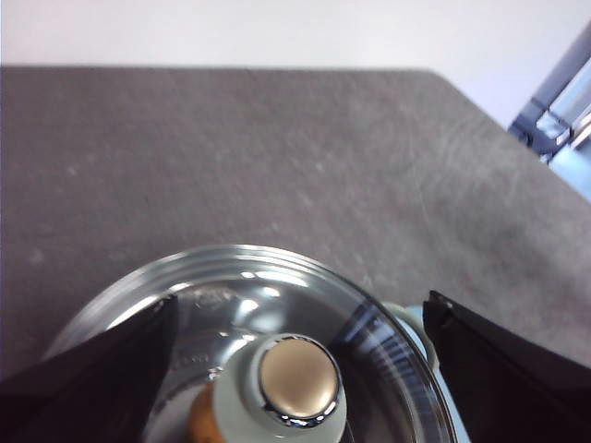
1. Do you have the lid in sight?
yes
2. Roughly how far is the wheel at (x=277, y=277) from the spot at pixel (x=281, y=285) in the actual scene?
not in frame
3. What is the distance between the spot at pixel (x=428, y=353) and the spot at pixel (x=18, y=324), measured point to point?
13.5 inches
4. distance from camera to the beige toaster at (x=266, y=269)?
not found
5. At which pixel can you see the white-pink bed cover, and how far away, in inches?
can't see any white-pink bed cover
